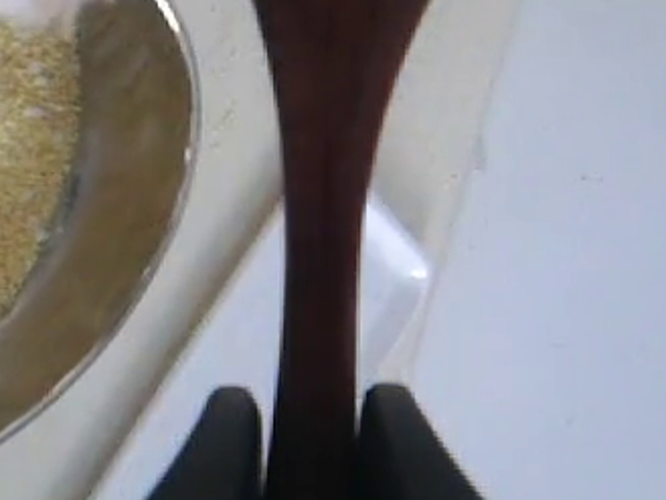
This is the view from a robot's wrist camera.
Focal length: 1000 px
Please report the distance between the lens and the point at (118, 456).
415 mm
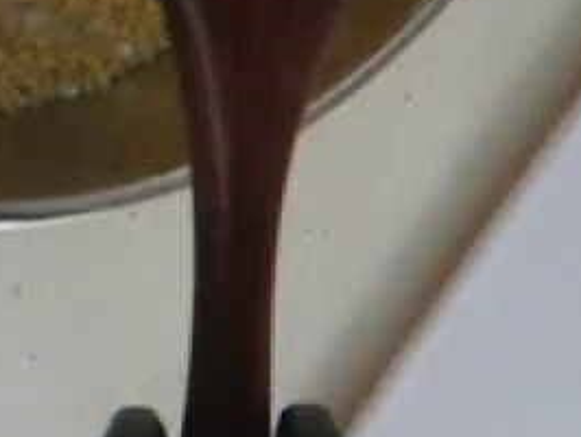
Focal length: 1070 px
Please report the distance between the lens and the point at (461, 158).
282 mm
